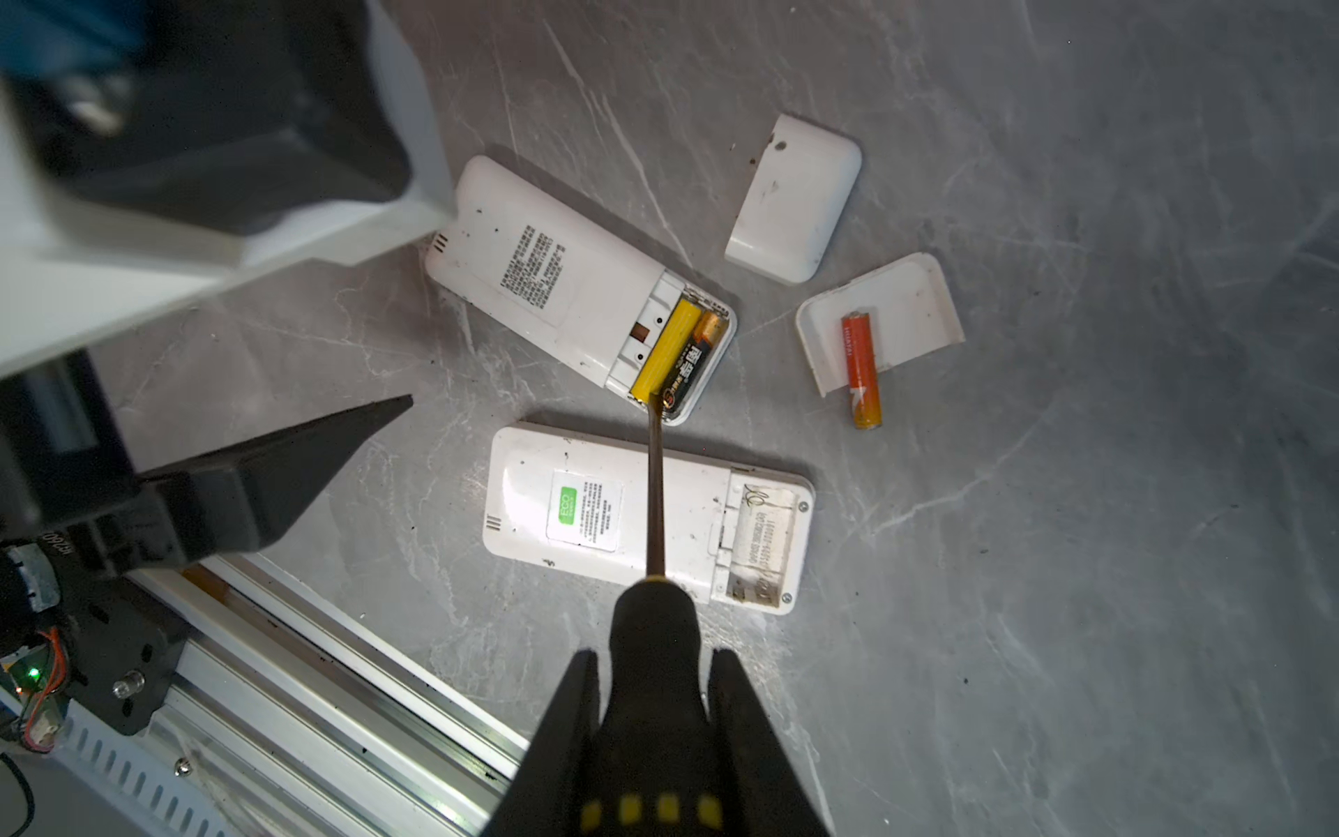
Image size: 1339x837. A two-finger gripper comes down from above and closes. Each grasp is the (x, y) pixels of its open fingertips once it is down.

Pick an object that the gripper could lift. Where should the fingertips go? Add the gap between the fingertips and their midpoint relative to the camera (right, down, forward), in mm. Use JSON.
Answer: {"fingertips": [[770, 356], [986, 311]], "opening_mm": 83, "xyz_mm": [89, -27, 189]}

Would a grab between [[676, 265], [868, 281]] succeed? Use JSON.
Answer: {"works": false, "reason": "blocked"}

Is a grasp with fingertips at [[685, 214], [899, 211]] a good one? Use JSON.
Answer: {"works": true}

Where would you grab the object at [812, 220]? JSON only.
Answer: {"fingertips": [[725, 180], [860, 236]]}

